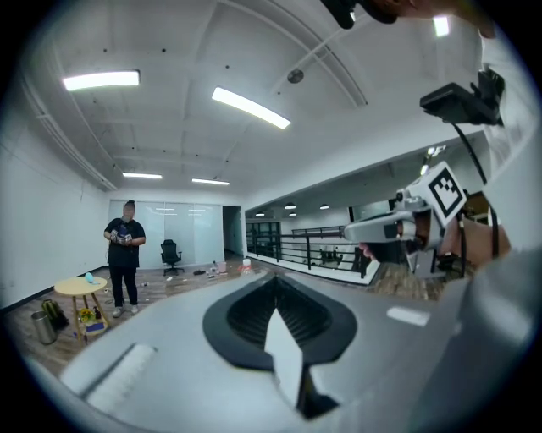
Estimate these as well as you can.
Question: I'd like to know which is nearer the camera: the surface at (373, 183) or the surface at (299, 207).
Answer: The surface at (373, 183)

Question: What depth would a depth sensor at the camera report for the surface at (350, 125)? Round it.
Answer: 2.1m

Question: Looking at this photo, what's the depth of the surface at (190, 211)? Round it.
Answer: 4.4m

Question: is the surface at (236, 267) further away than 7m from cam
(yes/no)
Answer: No

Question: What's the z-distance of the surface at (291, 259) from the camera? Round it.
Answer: 4.1m

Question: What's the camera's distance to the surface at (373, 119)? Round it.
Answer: 1.7m

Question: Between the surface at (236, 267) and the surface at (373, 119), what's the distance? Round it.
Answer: 5.2m

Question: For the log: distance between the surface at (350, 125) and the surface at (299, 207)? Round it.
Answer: 5.9m

